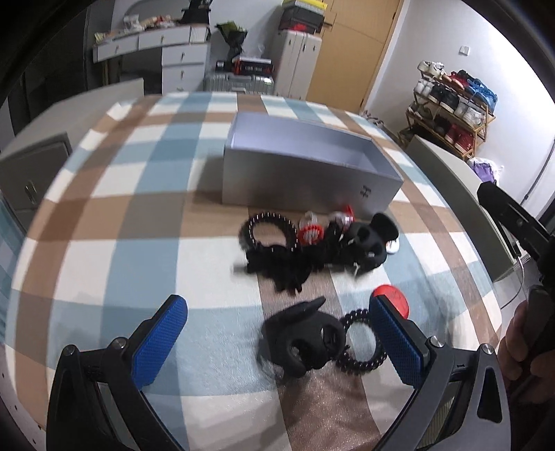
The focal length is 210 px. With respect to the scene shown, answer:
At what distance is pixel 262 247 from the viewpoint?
0.507 ft

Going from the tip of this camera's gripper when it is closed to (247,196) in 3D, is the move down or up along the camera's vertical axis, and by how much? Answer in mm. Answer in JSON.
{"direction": "up", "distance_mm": 73}

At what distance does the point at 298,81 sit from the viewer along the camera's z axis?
4.369ft

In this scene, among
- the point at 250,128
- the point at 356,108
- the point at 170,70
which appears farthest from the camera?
the point at 356,108

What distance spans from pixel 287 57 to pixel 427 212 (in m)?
1.541

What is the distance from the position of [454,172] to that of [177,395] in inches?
23.71

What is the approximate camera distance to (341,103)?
6.559 ft

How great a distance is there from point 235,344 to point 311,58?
5.837ft

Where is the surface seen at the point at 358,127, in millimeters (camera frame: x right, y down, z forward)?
(207, -283, 472)

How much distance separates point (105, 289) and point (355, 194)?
246mm

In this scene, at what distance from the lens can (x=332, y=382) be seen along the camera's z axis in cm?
12.3

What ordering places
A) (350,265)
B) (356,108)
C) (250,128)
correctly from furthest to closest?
(356,108), (250,128), (350,265)

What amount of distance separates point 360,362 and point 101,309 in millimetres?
200

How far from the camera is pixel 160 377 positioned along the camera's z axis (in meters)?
0.102

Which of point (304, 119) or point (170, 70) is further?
point (170, 70)

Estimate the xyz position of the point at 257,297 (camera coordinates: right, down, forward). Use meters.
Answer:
(-0.015, 0.045, 0.155)

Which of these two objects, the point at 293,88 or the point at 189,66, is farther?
the point at 293,88

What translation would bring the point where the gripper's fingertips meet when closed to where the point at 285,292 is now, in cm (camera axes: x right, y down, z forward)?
(0.6, 0.8, 3.2)

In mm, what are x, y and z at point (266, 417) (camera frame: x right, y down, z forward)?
(-8, 116, 101)

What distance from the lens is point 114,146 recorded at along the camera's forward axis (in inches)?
9.53

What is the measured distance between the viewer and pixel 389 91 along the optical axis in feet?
5.508

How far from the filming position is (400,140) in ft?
4.942

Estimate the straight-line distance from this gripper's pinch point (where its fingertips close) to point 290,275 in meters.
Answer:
0.032

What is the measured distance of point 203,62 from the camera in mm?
1096

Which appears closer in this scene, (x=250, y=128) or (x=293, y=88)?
(x=250, y=128)

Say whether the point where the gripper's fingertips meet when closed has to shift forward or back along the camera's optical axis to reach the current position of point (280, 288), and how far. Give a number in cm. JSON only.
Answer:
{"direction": "forward", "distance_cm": 3.3}

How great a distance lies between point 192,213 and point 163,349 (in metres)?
0.140
